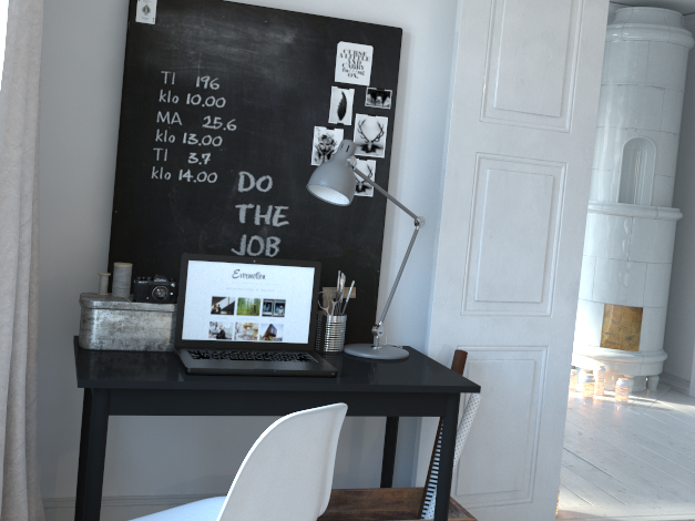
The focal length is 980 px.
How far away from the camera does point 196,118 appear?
11.1ft

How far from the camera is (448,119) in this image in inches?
138

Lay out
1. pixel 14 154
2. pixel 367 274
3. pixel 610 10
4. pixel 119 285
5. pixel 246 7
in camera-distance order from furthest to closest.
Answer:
pixel 610 10
pixel 367 274
pixel 246 7
pixel 119 285
pixel 14 154

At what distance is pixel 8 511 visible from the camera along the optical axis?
2752mm

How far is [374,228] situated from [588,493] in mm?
1812

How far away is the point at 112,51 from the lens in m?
3.33

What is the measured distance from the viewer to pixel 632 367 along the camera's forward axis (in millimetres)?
6804

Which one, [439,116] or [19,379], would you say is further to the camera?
[439,116]

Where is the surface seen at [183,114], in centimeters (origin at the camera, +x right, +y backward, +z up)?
(-55, -336, 49)

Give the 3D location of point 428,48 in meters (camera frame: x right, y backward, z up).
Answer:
(0.30, -3.63, 0.79)

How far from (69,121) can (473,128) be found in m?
1.39

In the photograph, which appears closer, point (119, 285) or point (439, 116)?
point (119, 285)

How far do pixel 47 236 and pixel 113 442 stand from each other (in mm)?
743

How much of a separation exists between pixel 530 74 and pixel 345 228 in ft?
2.97

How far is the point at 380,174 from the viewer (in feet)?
11.7

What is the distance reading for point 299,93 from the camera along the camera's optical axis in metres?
3.46

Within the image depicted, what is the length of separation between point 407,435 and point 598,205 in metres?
3.56

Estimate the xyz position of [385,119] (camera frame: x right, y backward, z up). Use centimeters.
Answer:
(14, -356, 51)

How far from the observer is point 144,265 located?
3.38 metres

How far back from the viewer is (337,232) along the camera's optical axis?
11.7ft

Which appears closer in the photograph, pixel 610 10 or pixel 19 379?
pixel 19 379

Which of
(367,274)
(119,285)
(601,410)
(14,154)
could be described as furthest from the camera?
(601,410)

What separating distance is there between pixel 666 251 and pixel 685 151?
0.95 m
